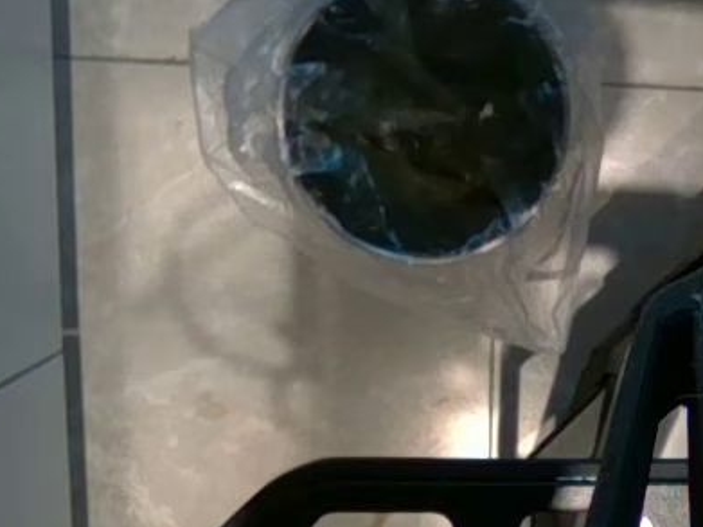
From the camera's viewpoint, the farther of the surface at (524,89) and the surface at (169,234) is the surface at (169,234).
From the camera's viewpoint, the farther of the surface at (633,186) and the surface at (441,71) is the surface at (633,186).
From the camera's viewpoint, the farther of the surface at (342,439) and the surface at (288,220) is the surface at (342,439).
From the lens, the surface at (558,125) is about 79cm away.
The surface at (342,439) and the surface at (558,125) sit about 46cm from each other.
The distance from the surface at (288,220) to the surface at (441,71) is 15cm.
